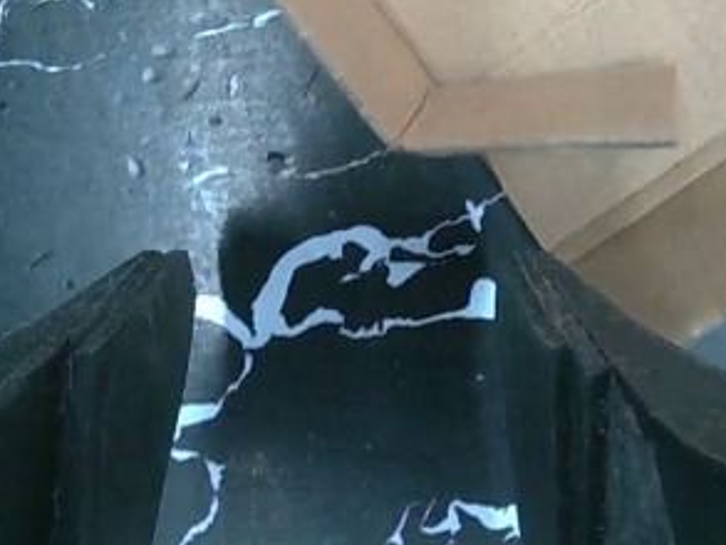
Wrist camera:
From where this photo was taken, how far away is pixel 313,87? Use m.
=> Approx. 0.167 metres
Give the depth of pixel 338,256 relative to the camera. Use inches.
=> Approx. 6.8 inches
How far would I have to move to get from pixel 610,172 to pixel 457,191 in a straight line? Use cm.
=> Approx. 2.6 centimetres
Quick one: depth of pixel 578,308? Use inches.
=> Approx. 4.5 inches
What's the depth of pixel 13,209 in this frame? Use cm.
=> Approx. 17.7 centimetres
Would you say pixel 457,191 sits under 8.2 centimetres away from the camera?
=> No
